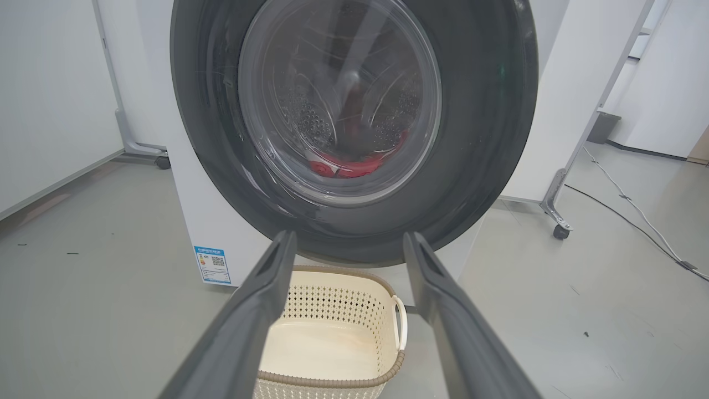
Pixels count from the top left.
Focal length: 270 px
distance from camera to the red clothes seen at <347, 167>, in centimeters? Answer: 51.2cm.
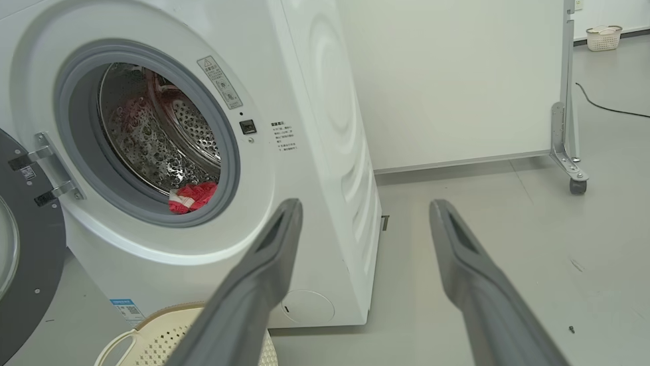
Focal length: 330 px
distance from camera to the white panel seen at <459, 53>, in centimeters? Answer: 93.7cm.
